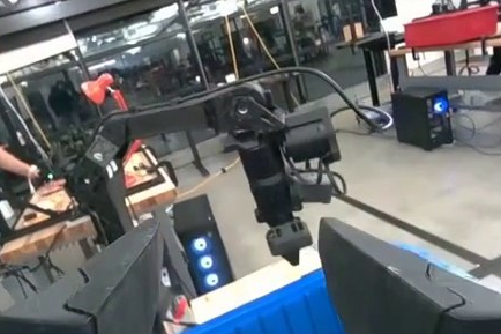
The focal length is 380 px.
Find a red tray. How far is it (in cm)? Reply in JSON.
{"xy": [458, 27], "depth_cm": 282.7}
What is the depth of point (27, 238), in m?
1.597
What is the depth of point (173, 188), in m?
1.680
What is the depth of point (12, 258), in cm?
154.6
